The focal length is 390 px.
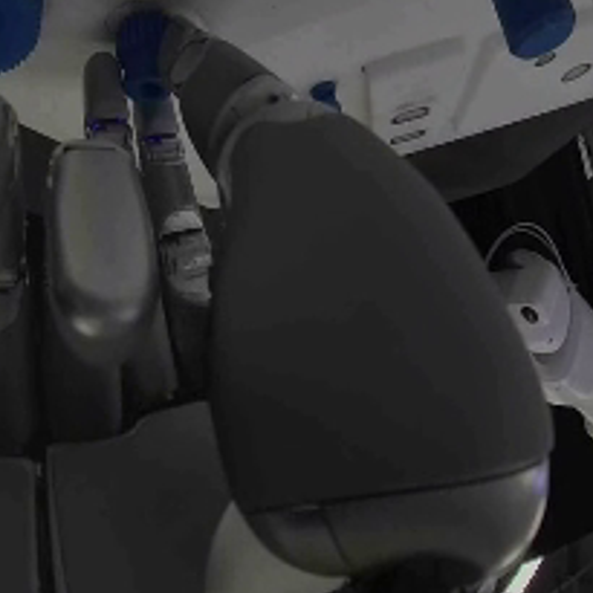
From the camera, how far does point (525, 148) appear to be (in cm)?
43.8

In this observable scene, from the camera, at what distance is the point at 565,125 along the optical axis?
0.38 metres

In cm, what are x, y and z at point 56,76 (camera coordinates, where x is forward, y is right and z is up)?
(12.3, -9.5, 6.6)

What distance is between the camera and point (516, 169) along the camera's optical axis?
0.55m

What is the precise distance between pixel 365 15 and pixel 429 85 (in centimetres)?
6.7

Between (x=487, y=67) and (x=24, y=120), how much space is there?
0.24m

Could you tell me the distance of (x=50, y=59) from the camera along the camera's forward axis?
0.367 feet

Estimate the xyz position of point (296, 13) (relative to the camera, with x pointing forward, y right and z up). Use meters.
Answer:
(0.103, 0.001, 0.067)

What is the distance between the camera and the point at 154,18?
0.350 feet

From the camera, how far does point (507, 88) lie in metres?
0.21

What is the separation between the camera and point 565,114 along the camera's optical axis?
1.101 feet

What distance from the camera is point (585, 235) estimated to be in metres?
1.34

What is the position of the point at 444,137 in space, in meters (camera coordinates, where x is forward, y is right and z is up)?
(0.303, 0.126, 0.100)

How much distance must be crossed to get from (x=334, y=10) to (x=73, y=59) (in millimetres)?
97

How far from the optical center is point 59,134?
16.6 centimetres

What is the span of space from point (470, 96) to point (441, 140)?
0.315ft
